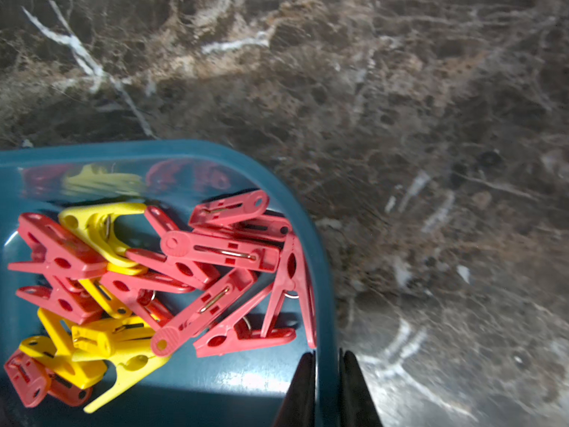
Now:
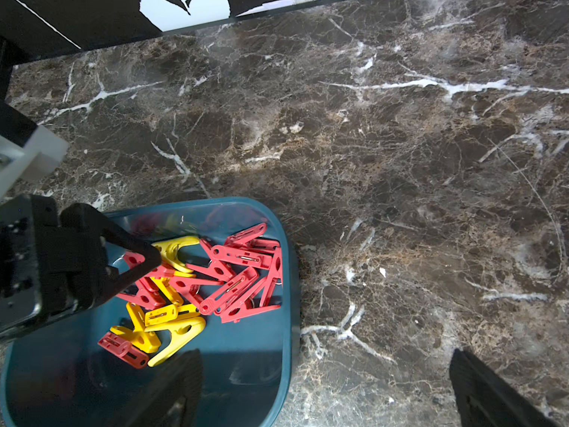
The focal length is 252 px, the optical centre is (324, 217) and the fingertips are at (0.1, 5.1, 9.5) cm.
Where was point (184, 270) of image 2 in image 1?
[122, 264]
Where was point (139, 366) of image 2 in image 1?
[76, 402]
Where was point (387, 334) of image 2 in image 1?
[463, 376]
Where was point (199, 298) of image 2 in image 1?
[155, 312]
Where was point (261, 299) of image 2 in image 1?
[263, 320]
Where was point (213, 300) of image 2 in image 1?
[176, 331]
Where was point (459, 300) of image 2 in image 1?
out of view
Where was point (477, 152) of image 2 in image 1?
out of view
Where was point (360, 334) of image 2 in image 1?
[417, 373]
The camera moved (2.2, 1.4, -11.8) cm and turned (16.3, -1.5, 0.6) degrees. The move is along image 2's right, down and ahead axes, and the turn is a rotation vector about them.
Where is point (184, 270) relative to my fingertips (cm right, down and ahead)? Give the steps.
Same point in image 1: (122, 264)
Lens distortion: small
With the camera's turn undone = (122, 264) rotated by (-16.3, 1.5, -0.6) degrees = (114, 345)
Parallax in y = 345 - 270 = 75 px
Pixels from centre = 345 - 217 = 128 px
Depth = (focal length * move down - pixels from centre * move ahead) / parallax = (252 * 1.4 - 128 * (-11.8)) / 75 = (352.8 - (-1510.4)) / 75 = 1863.2 / 75 = 24.8 cm
Right of the camera: about -13.9 cm
Down from the camera: about 4.8 cm
Offset = (right, down, depth) - fingertips = (-13.9, 4.8, 24.8) - (0.1, 5.1, 9.5) = (-14.0, -0.3, 15.3) cm
Between the fingers? no
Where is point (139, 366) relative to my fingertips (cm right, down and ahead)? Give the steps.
Same point in image 1: (76, 402)
Lens distortion: small
With the camera's turn undone = (76, 402) rotated by (-16.3, 1.5, -0.6) degrees = (16, 541)
Parallax in y = 541 - 366 = 175 px
Pixels from centre = 541 - 217 = 324 px
Depth = (focal length * move down - pixels from centre * move ahead) / parallax = (252 * 1.4 - 324 * (-11.8)) / 175 = (352.8 - (-3823.2)) / 175 = 4176 / 175 = 23.9 cm
Right of the camera: about -17.7 cm
Down from the camera: about 13.3 cm
Offset = (right, down, depth) - fingertips = (-17.7, 13.3, 23.9) - (0.1, 5.1, 9.5) = (-17.8, 8.2, 14.4) cm
Between the fingers? no
